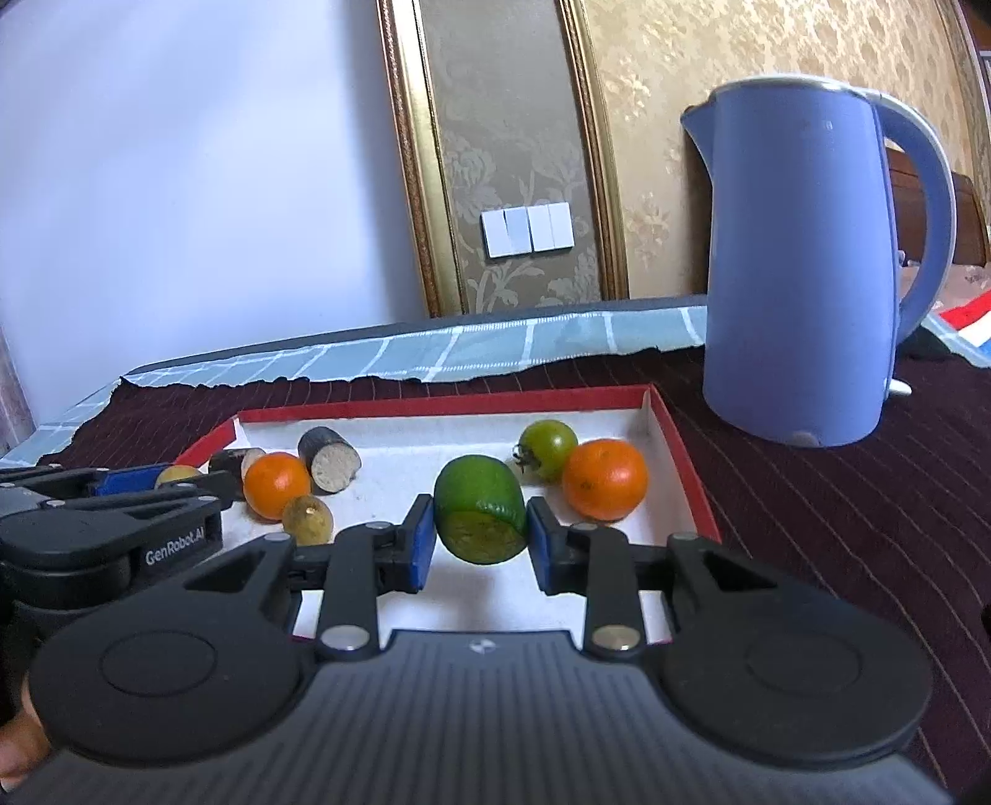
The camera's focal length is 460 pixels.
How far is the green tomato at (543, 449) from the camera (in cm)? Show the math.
True size ≈ 3.1 cm
Opposite edges: (532, 471), (559, 421)
Size in pixels = √((559 - 532)² + (471 - 421)²) = 57 px
Depth = focal length · true size / size in pixels = 460 · 3.1 / 57 = 25.0 cm
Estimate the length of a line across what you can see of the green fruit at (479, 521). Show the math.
True size ≈ 3.4 cm
Opposite edges: (478, 455), (481, 564)
Size in pixels = √((481 - 478)² + (564 - 455)²) = 109 px
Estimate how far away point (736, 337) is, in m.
0.270
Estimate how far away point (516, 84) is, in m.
0.754
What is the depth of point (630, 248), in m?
0.947
